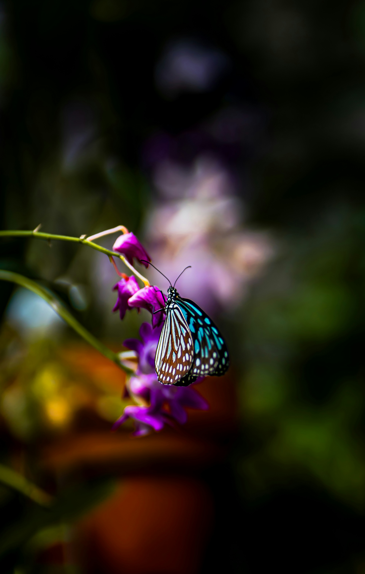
What's the distance from my viewpoint to the flower cluster at (145, 376)? (in mm) No need to be exact. Reply in plain English. Answer: The flower cluster at (145, 376) sits about 290 millimetres away.
How far off is the butterfly at (188, 342) from the purple flower at (159, 404)? (in mm) No need to be exact. Reply in plain English. Answer: 37 millimetres
If I'm looking through this camera, how far away is the surface at (0, 293)? (in mm) No need to be exact. Reply in plain English. Answer: Roughly 376 millimetres from the viewpoint.
